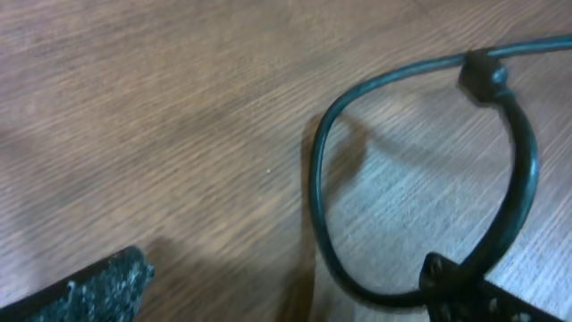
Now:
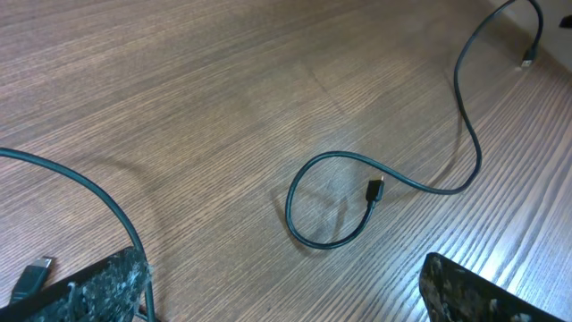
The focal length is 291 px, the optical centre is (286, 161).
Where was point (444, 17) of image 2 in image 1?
out of view
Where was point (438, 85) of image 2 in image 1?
out of view
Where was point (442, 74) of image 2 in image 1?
out of view
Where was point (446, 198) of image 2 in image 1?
out of view
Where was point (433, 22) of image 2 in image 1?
out of view
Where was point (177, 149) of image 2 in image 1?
[133, 104]
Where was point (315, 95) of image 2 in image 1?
[408, 16]
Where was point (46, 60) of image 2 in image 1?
out of view
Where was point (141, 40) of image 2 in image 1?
out of view
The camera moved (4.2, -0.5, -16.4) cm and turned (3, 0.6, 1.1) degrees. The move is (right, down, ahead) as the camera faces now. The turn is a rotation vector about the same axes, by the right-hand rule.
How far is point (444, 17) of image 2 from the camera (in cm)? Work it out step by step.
In image 1: out of view, so can't triangulate
Depth by eye ≈ 51.1 cm
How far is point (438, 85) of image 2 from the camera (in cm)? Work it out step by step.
In image 1: out of view, so can't triangulate
Depth by eye ≈ 43.0 cm
